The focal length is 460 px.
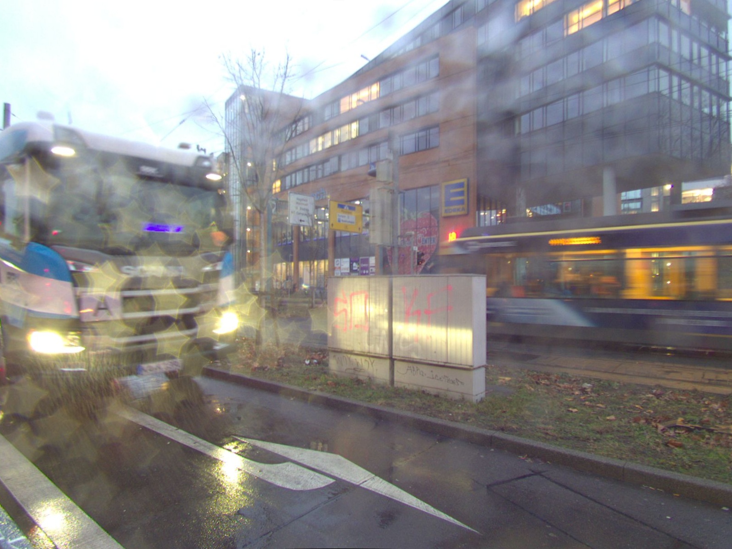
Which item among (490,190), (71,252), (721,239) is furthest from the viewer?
(490,190)

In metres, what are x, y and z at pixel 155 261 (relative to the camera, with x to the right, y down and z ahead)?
(-2.44, -0.15, 5.15)

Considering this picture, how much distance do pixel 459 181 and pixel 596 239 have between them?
29.1 meters

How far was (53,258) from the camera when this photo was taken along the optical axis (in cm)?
442

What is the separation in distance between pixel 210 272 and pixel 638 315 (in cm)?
990

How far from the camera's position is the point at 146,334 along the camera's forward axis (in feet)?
16.4

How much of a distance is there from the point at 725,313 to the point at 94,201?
1217 cm

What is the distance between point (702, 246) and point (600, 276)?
208 cm

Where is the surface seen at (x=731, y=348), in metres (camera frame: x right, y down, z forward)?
(7.63, 1.50, 9.98)

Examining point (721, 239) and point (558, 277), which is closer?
point (721, 239)

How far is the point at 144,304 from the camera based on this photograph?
5184 mm

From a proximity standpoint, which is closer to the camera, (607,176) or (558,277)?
(558,277)

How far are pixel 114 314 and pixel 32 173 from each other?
5.17ft

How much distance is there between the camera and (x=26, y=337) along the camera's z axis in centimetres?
435

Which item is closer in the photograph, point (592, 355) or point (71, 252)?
point (71, 252)

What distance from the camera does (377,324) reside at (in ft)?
20.3

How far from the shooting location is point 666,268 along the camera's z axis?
1066cm

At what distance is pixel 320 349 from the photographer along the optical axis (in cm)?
1070

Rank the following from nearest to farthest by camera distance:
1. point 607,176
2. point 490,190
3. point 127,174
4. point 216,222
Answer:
1. point 127,174
2. point 216,222
3. point 607,176
4. point 490,190

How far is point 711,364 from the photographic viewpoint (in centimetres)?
999

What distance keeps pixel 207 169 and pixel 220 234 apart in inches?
34.3

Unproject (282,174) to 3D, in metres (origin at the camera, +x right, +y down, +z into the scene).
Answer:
(-1.56, -1.80, 8.37)

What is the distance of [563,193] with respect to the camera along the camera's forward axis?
43761 millimetres
